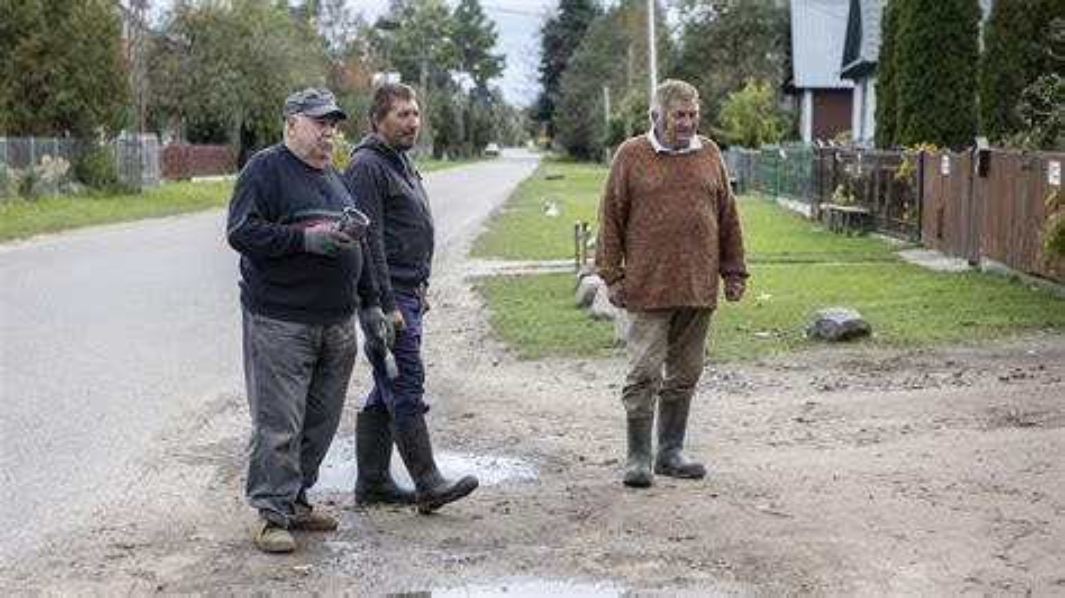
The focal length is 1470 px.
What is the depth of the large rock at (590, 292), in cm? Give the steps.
Opposite edges: (595, 274), (578, 307)
Actual size ≈ 38.2 cm
Size in the image = √((595 - 578)² + (307 - 274)²) = 37 px
Distance from the camera = focal length × actual size / size in the image = 1470 × 38.2 / 37 = 1517.7 cm
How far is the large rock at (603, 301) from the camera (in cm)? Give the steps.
Opposite edges: (602, 284), (602, 318)
Actual size ≈ 33.1 cm
Size in the image = 318 - 284 = 34 px
Distance from the camera = focal length × actual size / size in the image = 1470 × 33.1 / 34 = 1431.1 cm
